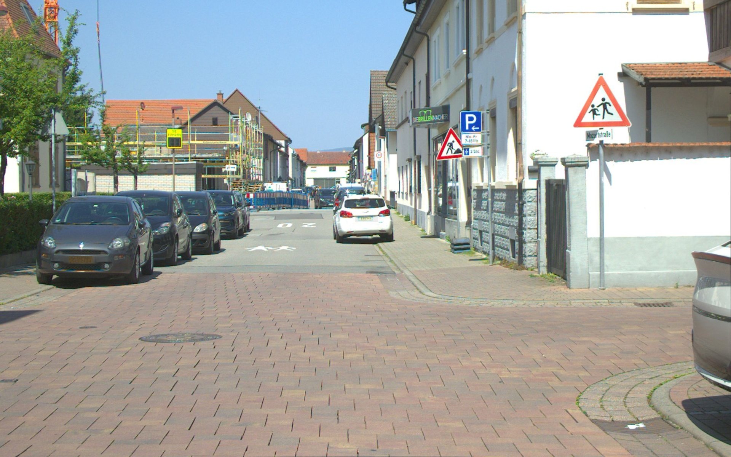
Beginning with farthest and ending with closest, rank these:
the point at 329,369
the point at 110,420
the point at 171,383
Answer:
1. the point at 329,369
2. the point at 171,383
3. the point at 110,420

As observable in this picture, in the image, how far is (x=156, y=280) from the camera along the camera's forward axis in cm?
2276

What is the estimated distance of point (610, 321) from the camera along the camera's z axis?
14.5 meters

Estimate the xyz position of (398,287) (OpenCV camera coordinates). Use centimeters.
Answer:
(58, 102, 2121)

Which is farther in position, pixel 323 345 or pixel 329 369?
pixel 323 345

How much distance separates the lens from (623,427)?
8927 millimetres

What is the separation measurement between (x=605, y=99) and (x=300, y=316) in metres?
5.80

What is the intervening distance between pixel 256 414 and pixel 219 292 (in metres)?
10.9

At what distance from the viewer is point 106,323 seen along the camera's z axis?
49.0ft

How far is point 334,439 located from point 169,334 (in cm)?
547

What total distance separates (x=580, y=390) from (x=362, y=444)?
2.74 meters

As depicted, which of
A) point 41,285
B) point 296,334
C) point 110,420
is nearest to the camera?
point 110,420

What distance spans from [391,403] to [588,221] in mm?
9596

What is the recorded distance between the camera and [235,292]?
63.9ft

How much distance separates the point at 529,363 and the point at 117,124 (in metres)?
36.3

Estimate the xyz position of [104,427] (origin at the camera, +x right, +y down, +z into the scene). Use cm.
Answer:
(-170, 133, 856)

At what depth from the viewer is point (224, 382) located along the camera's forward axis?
10251mm

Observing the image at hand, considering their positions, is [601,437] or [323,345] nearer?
[601,437]

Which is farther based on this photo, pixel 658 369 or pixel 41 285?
pixel 41 285

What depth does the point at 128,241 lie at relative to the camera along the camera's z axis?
71.5 ft

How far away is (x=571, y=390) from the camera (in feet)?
33.4

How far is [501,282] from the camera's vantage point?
2045 cm

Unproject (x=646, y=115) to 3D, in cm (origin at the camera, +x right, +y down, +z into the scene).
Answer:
(493, -187, 2271)
